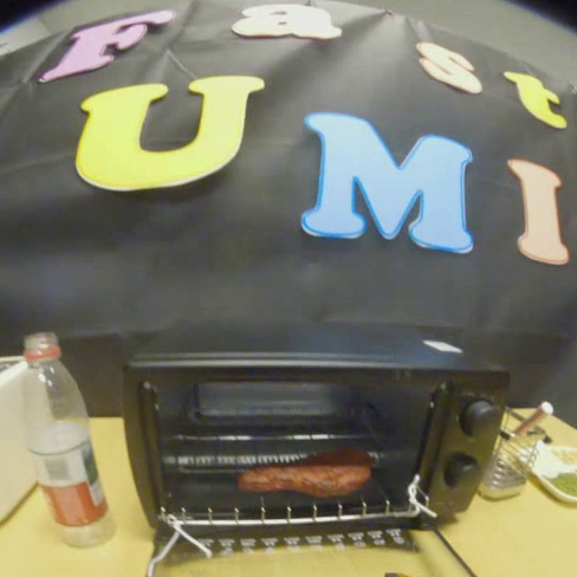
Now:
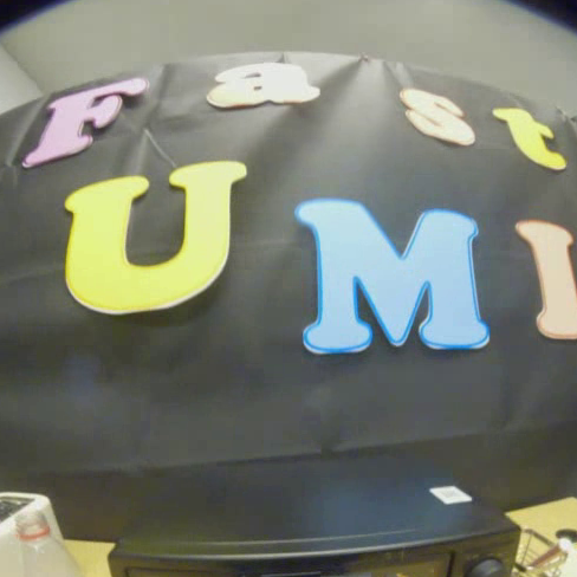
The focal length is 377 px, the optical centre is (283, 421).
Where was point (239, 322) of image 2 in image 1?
[240, 207]
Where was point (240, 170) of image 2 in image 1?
[258, 84]
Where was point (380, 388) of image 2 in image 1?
[369, 274]
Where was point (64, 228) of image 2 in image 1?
[78, 124]
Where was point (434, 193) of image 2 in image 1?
[436, 123]
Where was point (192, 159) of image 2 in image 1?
[212, 73]
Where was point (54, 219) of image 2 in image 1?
[68, 118]
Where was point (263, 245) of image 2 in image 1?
[272, 144]
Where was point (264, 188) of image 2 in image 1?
[278, 101]
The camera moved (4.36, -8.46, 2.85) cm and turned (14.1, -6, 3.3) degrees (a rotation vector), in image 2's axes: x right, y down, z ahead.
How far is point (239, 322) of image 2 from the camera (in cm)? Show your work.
Same point in image 1: (240, 207)
Lens distortion: too large to triangulate
Depth ≈ 61.2 cm
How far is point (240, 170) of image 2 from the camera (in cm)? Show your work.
Same point in image 1: (258, 84)
Lens distortion: too large to triangulate
Depth ≈ 56.4 cm
